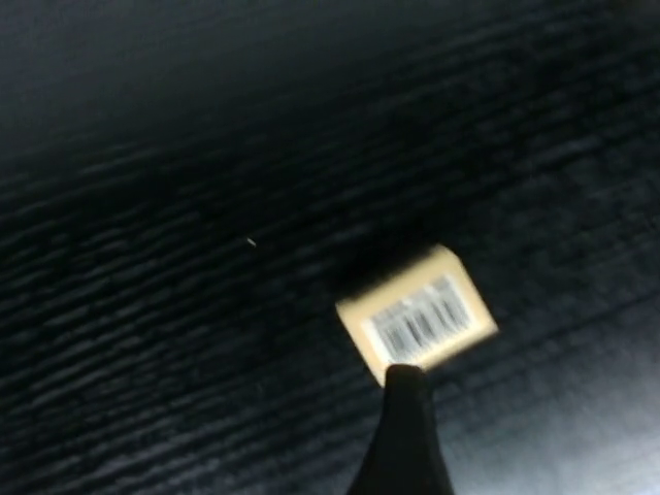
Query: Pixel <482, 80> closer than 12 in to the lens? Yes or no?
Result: Yes.
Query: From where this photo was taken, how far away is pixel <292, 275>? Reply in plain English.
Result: I'd say 6.9 in.
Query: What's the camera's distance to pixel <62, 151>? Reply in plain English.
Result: About 6.7 in from the camera.
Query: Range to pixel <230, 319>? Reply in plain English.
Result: 6.9 in or so.
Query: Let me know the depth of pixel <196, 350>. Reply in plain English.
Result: 6.9 in.
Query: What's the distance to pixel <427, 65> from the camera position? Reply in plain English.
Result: Around 6.7 in.
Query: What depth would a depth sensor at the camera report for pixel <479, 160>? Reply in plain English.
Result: I'd say 6.9 in.
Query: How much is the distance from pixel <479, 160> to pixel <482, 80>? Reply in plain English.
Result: About 0.8 in, straight-line.
